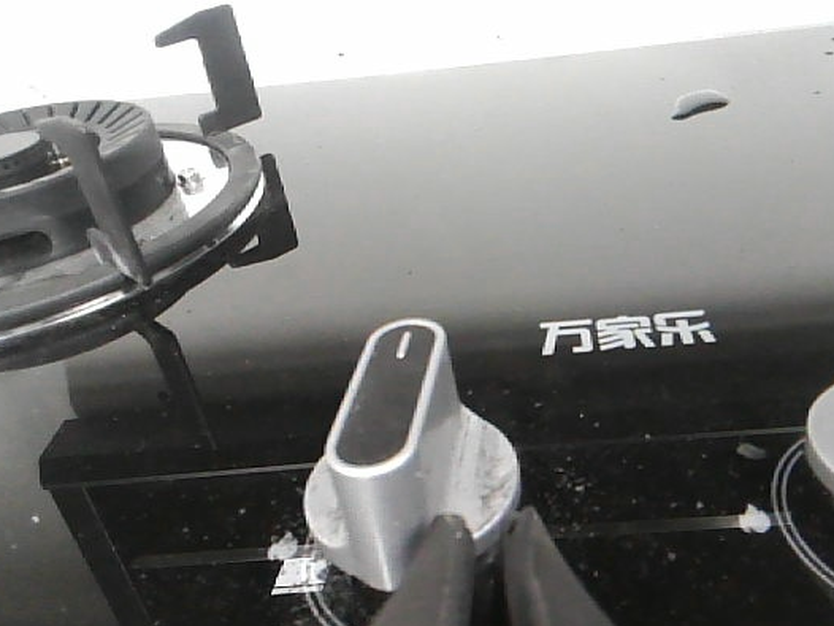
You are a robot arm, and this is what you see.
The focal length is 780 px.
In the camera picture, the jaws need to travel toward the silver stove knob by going up.
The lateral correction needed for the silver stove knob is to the left.
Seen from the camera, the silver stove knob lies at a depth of 13 centimeters.
